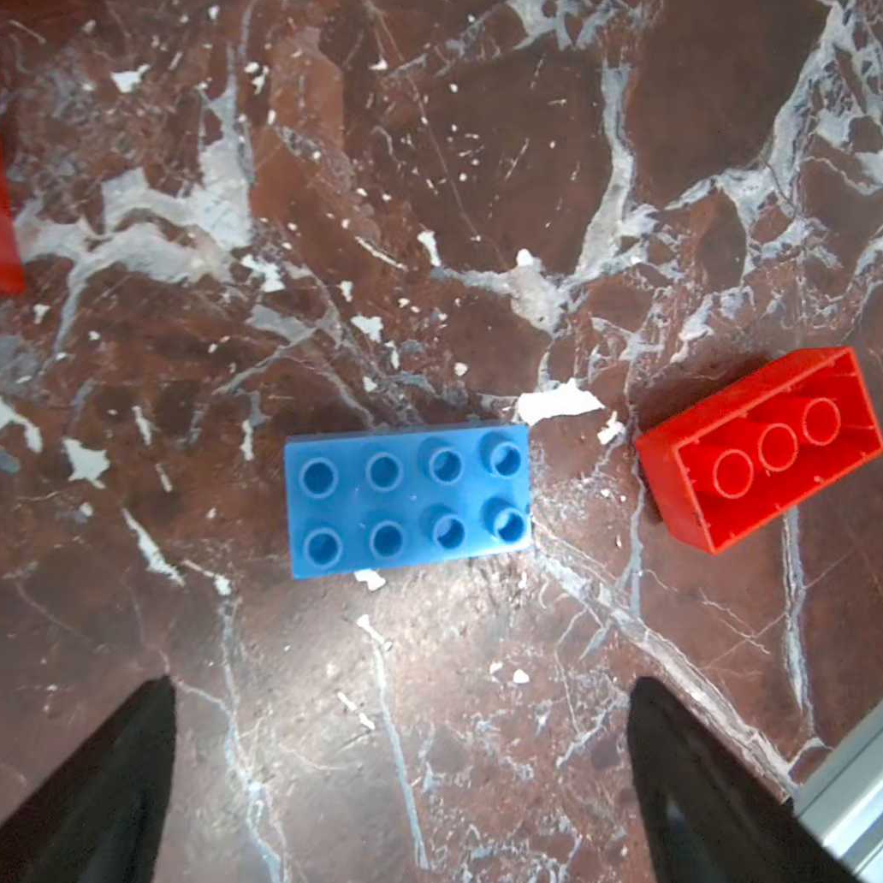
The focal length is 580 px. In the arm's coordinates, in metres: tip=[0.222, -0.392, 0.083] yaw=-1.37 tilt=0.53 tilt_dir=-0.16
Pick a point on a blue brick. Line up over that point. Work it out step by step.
Blue brick: pixel (394, 497)
Where the gripper would land: (349, 578)
Offset right in the picture ≈ 0.010 m
Offset up in the picture ≈ 0.024 m
Picture right, in the arm's axes = (cos(yaw), sin(yaw)) = (cos(-1.37), sin(-1.37)) = (0.199, -0.980)
Picture up, in the arm's axes = (-sin(yaw), cos(yaw)) = (0.980, 0.199)
Move = offset right · picture right + offset up · picture up = 0.010 · (0.199, -0.980) + 0.024 · (0.980, 0.199) = (0.026, -0.005) m
New position = tip + move = (0.222, -0.392) + (0.026, -0.005) = (0.248, -0.397) m
Distance to move = √(0.026² + (-0.005)²) = 0.026 m
Lined up before moving (within 0.02 m)? 0.026 ≥ 0.02, so no
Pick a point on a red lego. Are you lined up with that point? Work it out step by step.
Red lego: pixel (782, 433)
Where the gripper would land: (349, 578)
Offset right in the picture ≈ 0.123 m
Offset up in the picture ≈ 0.038 m
Picture right, in the arm's axes = (cos(yaw), sin(yaw)) = (cos(-1.37), sin(-1.37)) = (0.199, -0.980)
Picture up, in the arm's axes = (-sin(yaw), cos(yaw)) = (0.980, 0.199)
Move = offset right · picture right + offset up · picture up = 0.123 · (0.199, -0.980) + 0.038 · (0.980, 0.199) = (0.062, -0.113) m
New position = tip + move = (0.222, -0.392) + (0.062, -0.113) = (0.284, -0.505) m
Distance to move = √(0.062² + (-0.113)²) = 0.129 m
Lined up (within 0.02 m)? 0.129 ≥ 0.02, so no
